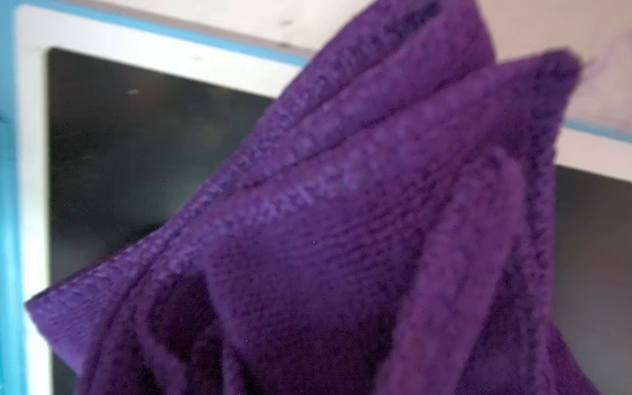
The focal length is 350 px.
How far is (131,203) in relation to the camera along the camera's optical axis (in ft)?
0.390

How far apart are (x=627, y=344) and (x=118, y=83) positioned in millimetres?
178

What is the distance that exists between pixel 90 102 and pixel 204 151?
0.122 ft

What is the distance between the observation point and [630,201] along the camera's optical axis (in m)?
0.094

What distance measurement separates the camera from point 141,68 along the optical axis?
0.360 feet

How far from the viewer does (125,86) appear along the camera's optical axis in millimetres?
112

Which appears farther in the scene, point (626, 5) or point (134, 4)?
point (134, 4)

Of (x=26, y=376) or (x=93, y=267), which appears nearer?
(x=93, y=267)

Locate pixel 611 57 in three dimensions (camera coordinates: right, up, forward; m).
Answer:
(0.081, 0.036, 0.089)

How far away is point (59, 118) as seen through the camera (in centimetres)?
11.8

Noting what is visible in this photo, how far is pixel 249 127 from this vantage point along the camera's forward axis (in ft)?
0.354

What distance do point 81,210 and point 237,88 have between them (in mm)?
66

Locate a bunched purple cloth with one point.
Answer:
(349, 250)

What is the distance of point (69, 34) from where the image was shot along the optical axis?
0.112 m

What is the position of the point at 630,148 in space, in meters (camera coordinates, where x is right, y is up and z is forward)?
(0.091, 0.013, 0.092)

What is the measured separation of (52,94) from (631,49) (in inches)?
6.65

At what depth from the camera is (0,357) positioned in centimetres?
14.3

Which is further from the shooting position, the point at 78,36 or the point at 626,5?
the point at 78,36
